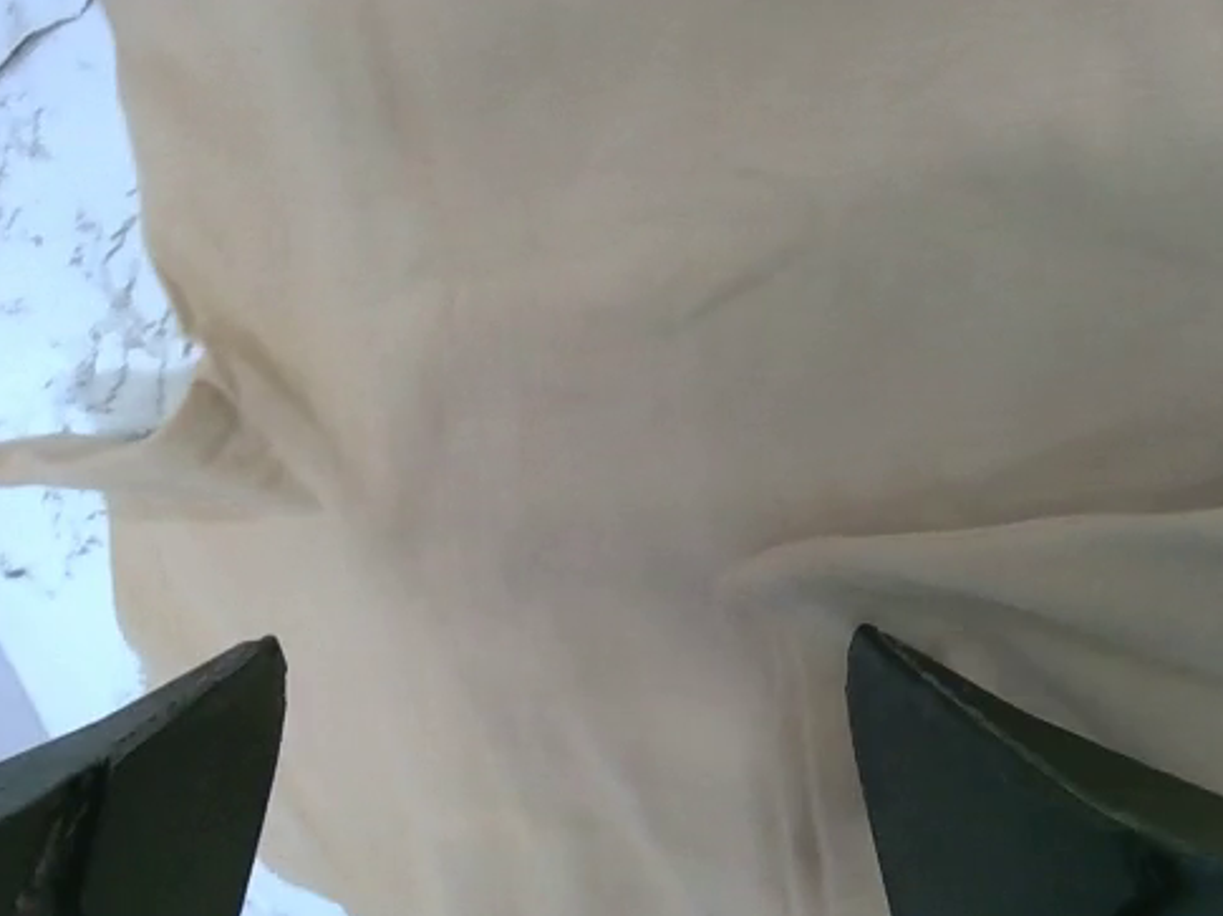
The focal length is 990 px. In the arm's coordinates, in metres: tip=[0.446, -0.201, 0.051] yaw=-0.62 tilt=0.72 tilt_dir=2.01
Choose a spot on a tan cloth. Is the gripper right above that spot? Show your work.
Tan cloth: at (679, 301)
Where the gripper would land: (684, 558)
Offset right in the picture ≈ -0.003 m
Offset up in the picture ≈ 0.046 m
Picture right, in the arm's axes = (cos(yaw), sin(yaw)) = (cos(-0.62), sin(-0.62)) = (0.814, -0.581)
Picture up, in the arm's axes = (-sin(yaw), cos(yaw)) = (0.581, 0.814)
Move = offset right × picture right + offset up × picture up = -0.003 × (0.814, -0.581) + 0.046 × (0.581, 0.814) = (0.024, 0.039) m
New position = tip + move = (0.446, -0.201) + (0.024, 0.039) = (0.470, -0.162) m
Distance to move = √(0.024² + 0.039²) = 0.046 m
Lined up (within 0.02 m)? 0.046 ≥ 0.02, so no
